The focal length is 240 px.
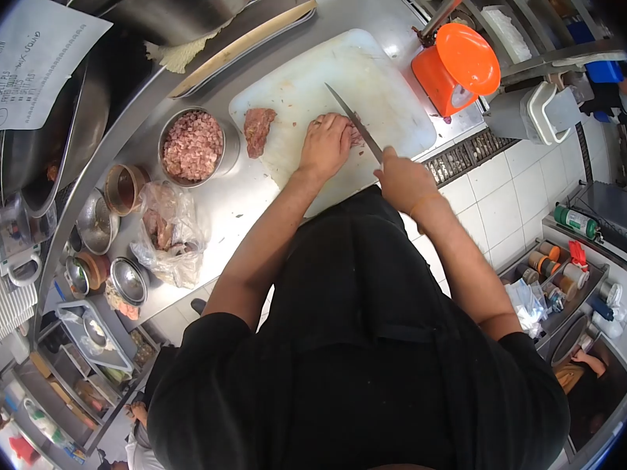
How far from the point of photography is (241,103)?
1.579 feet

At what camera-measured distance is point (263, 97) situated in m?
0.474

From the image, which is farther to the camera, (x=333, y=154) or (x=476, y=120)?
(x=476, y=120)

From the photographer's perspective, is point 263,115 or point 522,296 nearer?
point 263,115

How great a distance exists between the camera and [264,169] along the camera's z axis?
551 mm

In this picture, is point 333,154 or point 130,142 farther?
point 130,142

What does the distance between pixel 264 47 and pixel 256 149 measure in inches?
10.85

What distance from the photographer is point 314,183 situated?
44.7 centimetres

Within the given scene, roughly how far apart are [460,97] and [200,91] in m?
0.653

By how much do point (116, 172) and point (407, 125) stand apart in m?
0.783

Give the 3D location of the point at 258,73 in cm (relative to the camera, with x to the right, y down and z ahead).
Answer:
(-12.4, -38.1, 46.3)

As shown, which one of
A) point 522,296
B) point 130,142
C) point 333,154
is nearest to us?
point 333,154

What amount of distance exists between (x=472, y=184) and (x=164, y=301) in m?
1.778

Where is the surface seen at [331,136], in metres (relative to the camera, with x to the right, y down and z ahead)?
(0.036, -0.187, 0.430)

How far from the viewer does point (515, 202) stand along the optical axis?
132.8 cm

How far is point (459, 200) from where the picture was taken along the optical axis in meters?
1.344

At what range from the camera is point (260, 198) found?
1.909ft

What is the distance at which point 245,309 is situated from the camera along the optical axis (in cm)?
32.1

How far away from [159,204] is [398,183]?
1.801 ft

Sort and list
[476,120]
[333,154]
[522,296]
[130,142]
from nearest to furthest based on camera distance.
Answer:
[333,154] → [476,120] → [130,142] → [522,296]

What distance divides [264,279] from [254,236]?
0.279 feet

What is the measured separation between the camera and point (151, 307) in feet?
2.355

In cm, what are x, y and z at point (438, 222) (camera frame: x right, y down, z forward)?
(17.4, -1.8, 30.3)
